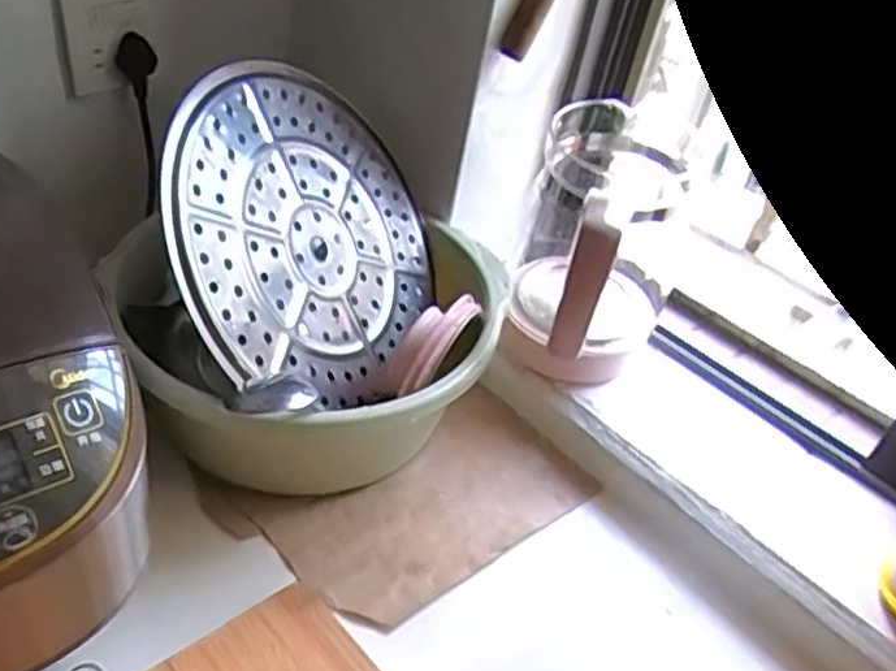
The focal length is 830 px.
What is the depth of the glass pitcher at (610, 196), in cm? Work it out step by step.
Endpoints: (624, 102), (568, 360)
Physical size ≈ 20.7 cm
Size in the image = √((624 - 568)² + (360 - 102)²) = 264 px
Depth = focal length × physical size / size in the image = 830 × 20.7 / 264 = 65.1 cm
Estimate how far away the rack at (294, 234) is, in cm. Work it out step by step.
Endpoints: (264, 61), (264, 386)
Physical size ≈ 24.3 cm
Size in the image = 386 - 61 = 325 px
Depth = focal length × physical size / size in the image = 830 × 24.3 / 325 = 62.1 cm
